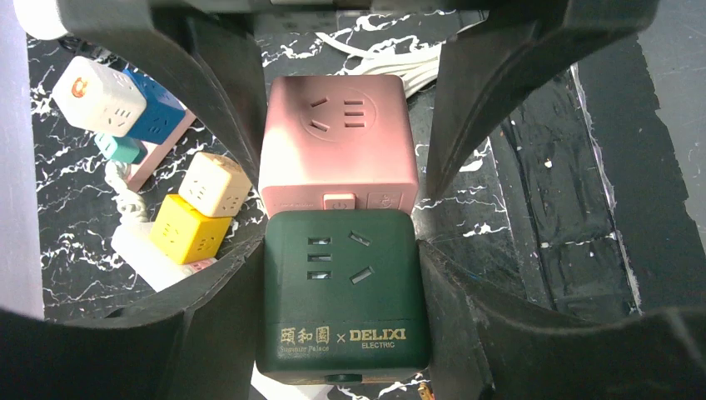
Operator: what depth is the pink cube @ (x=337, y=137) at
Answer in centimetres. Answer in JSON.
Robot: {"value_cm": 13.4}
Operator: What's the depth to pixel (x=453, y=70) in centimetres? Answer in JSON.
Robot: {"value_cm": 14.8}
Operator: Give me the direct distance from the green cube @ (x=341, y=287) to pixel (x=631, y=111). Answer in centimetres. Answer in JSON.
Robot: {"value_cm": 34.2}
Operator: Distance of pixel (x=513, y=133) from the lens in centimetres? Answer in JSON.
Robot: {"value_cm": 35.4}
